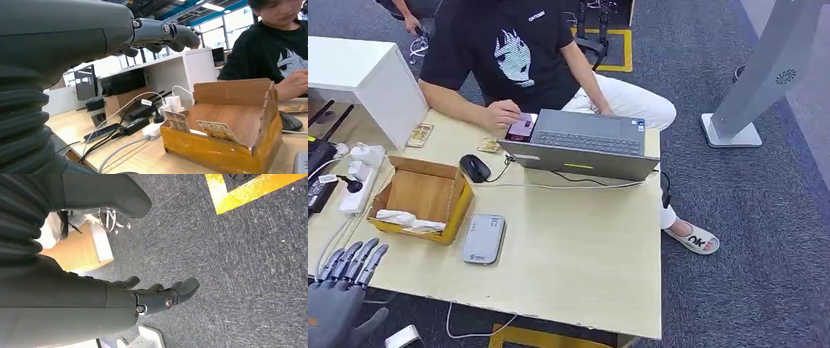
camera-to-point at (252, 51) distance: 68 centimetres
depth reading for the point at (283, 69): 64 centimetres
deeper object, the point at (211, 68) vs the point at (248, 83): the point at (211, 68)
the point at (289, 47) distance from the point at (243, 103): 45 centimetres
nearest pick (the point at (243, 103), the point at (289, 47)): the point at (243, 103)
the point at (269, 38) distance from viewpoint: 66 centimetres
